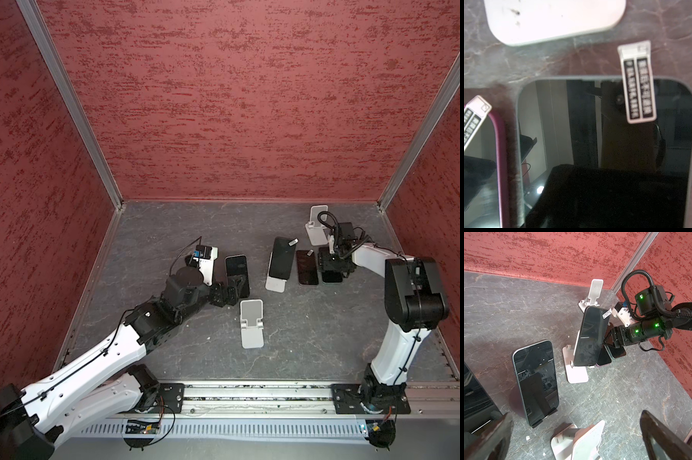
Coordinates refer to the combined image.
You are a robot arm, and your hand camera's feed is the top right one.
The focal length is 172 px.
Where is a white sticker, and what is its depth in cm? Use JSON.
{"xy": [639, 85], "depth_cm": 8.0}
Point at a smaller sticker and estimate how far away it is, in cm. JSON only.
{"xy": [466, 126], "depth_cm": 8.4}
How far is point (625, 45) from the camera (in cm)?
9.0
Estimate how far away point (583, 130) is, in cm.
8.3
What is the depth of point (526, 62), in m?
0.092
